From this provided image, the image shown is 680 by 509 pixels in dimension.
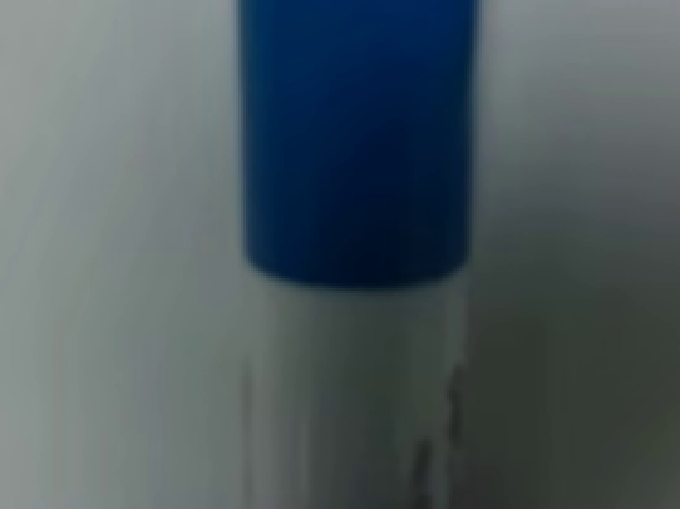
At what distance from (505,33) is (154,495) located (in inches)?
1.61

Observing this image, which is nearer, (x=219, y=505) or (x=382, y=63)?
(x=382, y=63)

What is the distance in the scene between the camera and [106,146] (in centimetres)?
10.2

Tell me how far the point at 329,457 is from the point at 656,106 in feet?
0.113

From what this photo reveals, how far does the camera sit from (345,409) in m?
0.094

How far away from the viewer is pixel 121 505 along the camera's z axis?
0.359 feet

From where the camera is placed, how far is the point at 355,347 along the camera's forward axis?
0.093 meters

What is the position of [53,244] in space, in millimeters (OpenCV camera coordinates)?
(-20, -1, 103)

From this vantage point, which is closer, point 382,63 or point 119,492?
point 382,63

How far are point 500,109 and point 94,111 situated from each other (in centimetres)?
2.8

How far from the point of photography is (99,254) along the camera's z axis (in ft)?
0.342

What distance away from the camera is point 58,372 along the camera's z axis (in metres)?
0.106

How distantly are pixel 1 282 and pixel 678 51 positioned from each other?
4.9 centimetres

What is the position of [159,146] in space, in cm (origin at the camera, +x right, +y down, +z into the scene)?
(-1.2, -0.7, 10.3)

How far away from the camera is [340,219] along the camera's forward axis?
0.091 metres

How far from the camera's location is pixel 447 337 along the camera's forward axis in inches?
3.80

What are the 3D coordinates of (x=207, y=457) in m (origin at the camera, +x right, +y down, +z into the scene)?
(-0.009, 0.015, 0.108)

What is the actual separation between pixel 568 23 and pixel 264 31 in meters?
0.025

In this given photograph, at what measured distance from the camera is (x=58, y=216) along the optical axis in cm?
10.3
